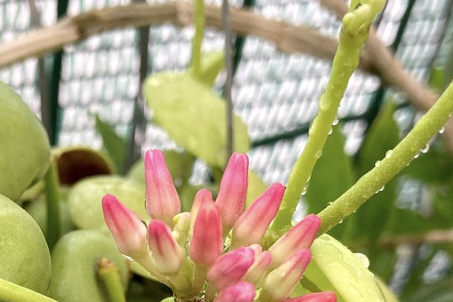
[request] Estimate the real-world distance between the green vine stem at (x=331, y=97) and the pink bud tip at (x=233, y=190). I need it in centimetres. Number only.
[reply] 1.5
